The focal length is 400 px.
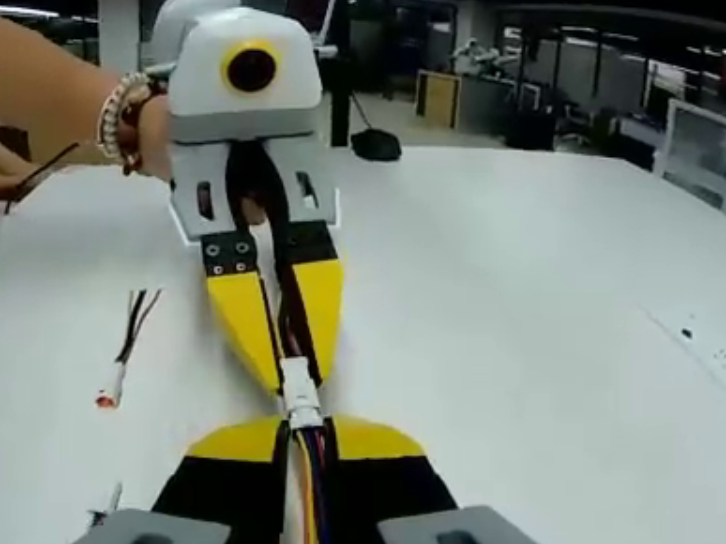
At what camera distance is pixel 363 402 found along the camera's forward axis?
0.594ft

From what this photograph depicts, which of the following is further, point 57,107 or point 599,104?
point 599,104

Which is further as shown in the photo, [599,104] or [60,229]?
[599,104]

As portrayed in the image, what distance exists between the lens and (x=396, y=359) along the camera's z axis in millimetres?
210

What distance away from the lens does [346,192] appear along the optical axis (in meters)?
0.42

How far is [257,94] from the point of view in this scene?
17.2 cm

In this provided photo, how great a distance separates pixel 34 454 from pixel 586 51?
19.111 feet

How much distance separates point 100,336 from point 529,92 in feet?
18.00

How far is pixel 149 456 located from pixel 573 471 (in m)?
0.19

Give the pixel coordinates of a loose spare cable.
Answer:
(117, 376)

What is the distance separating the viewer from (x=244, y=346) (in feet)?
0.46

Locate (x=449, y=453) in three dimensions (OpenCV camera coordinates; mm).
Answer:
(40, 79, 159)

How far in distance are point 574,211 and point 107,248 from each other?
0.51 meters

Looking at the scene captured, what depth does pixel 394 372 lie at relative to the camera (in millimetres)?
201

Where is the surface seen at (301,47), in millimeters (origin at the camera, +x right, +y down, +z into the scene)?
(-26, -107, 166)

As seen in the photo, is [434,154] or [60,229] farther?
[434,154]

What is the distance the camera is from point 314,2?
1.699 feet

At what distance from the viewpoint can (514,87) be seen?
452.7 centimetres
